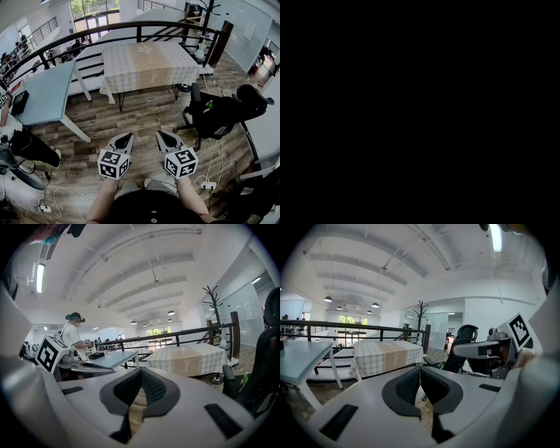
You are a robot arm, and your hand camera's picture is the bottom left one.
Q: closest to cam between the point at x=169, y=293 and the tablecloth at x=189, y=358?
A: That would be the tablecloth at x=189, y=358.
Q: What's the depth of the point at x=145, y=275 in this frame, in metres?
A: 2.307 m.
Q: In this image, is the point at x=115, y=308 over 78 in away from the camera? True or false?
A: true
